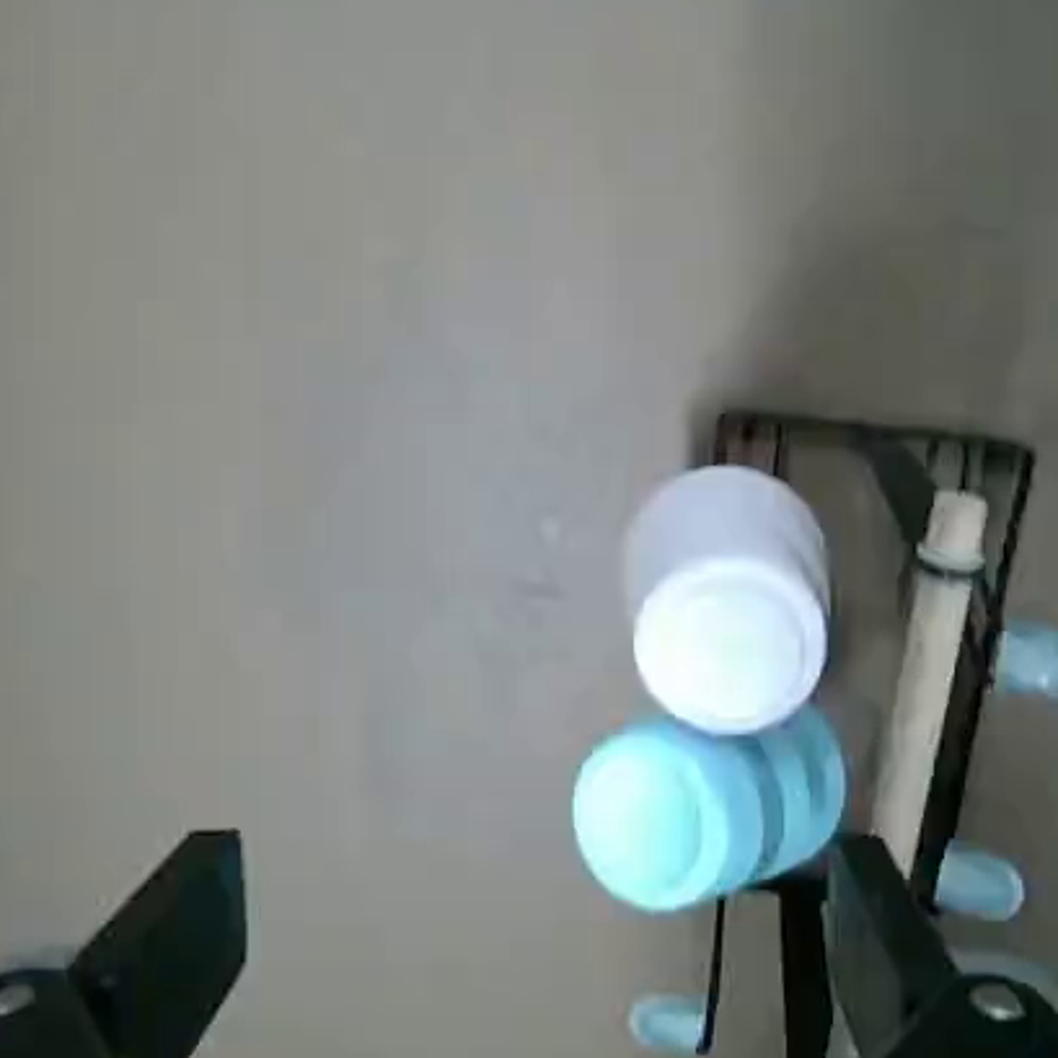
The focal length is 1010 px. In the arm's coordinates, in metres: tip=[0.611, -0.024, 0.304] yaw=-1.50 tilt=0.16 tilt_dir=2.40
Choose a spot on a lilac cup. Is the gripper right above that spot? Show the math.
Lilac cup: pixel (730, 593)
Spot straight below the gripper: (639, 560)
Offset right in the picture: about 0.028 m
Offset up in the picture: about 0.001 m
Picture right, in the arm's axes = (cos(yaw), sin(yaw)) = (cos(-1.50), sin(-1.50)) = (0.071, -0.997)
Picture up, in the arm's axes = (-sin(yaw), cos(yaw)) = (0.997, 0.071)
Move = offset right * picture right + offset up * picture up = 0.028 * (0.071, -0.997) + 0.001 * (0.997, 0.071) = (0.003, -0.028) m
Goal = tip + move = (0.611, -0.024) + (0.003, -0.028) = (0.614, -0.052) m
Length of the move = sqrt(0.003^2 + (-0.028)^2) = 0.028 m
Lined up (within 0.02 m)? 0.028 >= 0.02, so no
